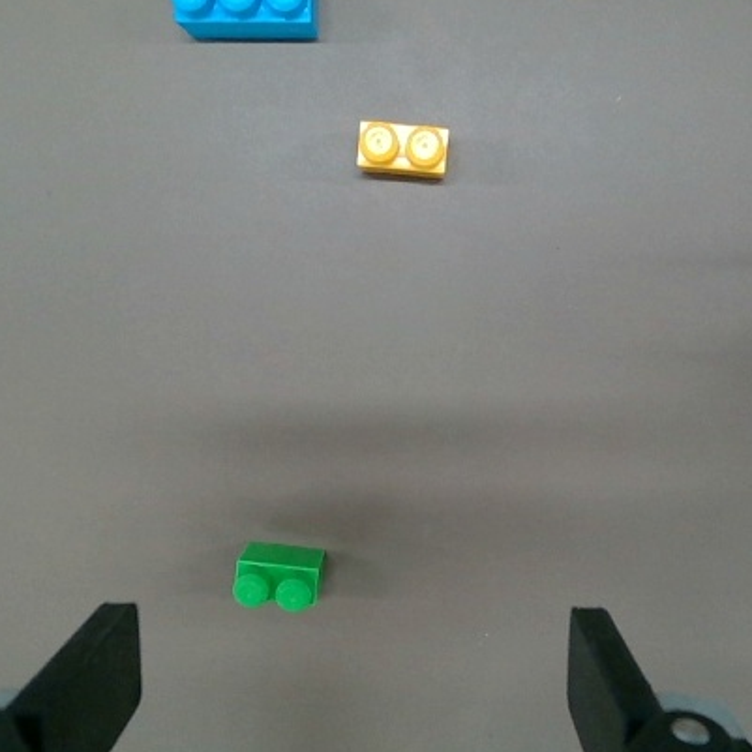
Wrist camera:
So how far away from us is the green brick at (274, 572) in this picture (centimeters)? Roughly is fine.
55 centimeters
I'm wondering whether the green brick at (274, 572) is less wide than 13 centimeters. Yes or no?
yes
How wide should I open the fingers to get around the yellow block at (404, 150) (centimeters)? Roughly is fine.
3 centimeters
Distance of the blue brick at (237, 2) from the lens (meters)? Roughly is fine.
0.48 meters
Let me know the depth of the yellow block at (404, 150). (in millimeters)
500 millimeters
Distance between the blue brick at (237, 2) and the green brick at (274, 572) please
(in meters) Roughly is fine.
0.40 meters
